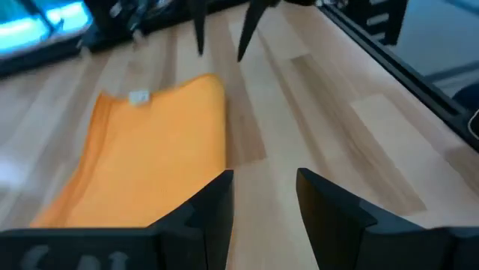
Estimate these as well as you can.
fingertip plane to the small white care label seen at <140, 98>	213 millimeters
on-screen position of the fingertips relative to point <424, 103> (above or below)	Below
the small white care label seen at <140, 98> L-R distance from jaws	Left: 142 millimeters
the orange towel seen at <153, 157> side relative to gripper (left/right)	Left
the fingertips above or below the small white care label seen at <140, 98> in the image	Below
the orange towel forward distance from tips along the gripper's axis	133 millimeters
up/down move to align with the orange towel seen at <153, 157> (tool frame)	Down: 50 millimeters
